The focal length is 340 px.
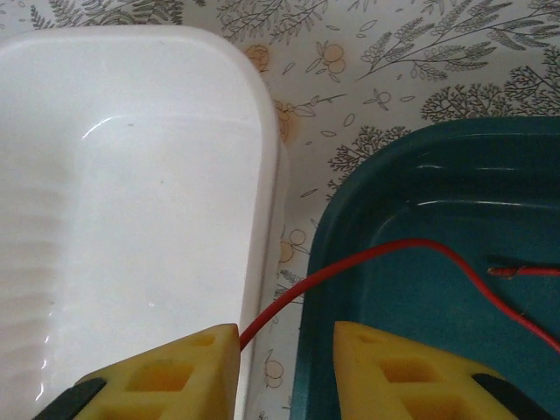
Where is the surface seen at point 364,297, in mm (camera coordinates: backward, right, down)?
(-159, 38, 41)

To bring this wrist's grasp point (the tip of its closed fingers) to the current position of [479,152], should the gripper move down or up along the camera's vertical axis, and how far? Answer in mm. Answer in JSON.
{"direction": "up", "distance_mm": 54}

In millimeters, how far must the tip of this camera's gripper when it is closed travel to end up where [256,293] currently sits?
23

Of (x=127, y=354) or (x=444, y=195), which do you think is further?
(x=127, y=354)

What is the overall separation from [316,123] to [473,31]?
8.6 centimetres

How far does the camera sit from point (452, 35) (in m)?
0.16

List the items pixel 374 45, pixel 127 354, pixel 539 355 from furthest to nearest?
pixel 127 354, pixel 374 45, pixel 539 355

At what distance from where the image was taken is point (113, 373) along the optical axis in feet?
0.22

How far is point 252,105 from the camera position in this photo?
0.12 metres

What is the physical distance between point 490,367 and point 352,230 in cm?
8.8

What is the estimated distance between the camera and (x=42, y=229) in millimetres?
201

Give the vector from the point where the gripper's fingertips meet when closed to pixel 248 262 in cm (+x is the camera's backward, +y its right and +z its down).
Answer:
(-2.1, -1.2, -1.8)

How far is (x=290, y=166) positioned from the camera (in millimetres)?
179

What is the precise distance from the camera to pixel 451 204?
0.15 m

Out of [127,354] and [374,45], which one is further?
[127,354]

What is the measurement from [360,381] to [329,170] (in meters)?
0.12

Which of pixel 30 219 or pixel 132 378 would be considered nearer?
pixel 132 378

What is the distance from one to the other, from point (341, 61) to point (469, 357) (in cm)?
15.3

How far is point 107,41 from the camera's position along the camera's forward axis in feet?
0.47

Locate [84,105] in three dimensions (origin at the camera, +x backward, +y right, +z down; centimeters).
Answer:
(-19.8, -11.6, -6.1)

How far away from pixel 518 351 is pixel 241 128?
0.541 ft

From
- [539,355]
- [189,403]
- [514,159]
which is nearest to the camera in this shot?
[189,403]

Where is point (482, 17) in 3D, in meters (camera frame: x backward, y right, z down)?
(-0.161, 0.095, -0.091)

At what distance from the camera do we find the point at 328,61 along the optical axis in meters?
0.18

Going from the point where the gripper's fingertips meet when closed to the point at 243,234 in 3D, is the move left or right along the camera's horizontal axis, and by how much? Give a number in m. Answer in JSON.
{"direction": "left", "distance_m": 0.022}

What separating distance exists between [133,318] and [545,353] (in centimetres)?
20.2

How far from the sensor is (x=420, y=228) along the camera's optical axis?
0.15 meters
